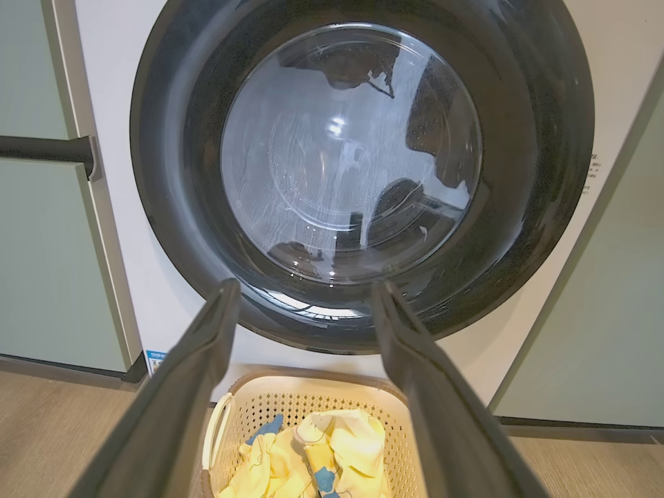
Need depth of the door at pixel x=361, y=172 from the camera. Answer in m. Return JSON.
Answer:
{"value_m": 0.414}
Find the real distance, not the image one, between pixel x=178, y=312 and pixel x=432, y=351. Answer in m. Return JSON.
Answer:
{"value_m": 0.504}
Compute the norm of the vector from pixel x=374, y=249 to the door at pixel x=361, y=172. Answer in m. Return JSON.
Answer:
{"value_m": 0.106}
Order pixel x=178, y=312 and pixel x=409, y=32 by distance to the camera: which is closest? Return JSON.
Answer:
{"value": "pixel x=409, y=32"}
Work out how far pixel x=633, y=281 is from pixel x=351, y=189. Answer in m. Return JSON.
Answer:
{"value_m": 0.391}
